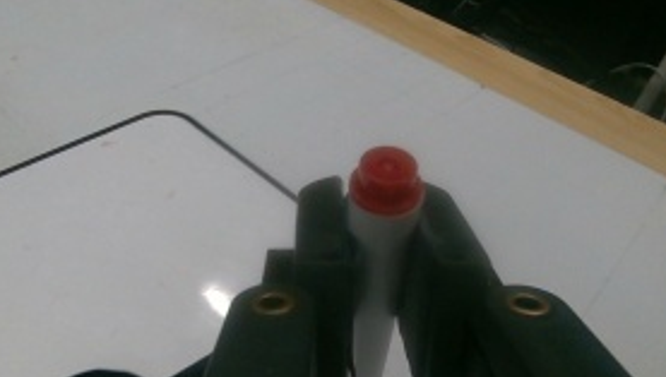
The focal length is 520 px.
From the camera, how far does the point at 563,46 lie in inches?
65.83

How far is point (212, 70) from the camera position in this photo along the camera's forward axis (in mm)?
321

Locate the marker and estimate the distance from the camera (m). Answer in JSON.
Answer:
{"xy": [383, 282], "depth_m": 0.091}

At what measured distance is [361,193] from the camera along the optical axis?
0.084m

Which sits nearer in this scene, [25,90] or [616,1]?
[25,90]

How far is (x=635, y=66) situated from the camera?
147.3 centimetres

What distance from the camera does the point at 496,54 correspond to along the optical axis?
0.419m

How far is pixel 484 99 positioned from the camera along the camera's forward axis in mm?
331

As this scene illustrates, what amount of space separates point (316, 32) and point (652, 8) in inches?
55.49

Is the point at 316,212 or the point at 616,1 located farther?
the point at 616,1

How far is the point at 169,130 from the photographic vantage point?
26.8cm

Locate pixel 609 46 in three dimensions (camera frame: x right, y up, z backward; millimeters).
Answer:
(811, 416, -1553)

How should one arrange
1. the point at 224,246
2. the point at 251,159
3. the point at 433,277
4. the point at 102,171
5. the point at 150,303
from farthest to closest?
the point at 251,159, the point at 102,171, the point at 224,246, the point at 150,303, the point at 433,277

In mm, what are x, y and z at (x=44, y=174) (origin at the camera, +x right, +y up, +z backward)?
(-131, 6, -235)

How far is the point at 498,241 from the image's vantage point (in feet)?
0.786

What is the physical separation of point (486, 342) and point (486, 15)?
6.336 feet

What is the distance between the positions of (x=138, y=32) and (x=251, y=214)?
0.612 ft

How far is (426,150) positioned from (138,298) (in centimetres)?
16.6

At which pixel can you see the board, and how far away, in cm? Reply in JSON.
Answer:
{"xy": [56, 270], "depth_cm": 19.8}
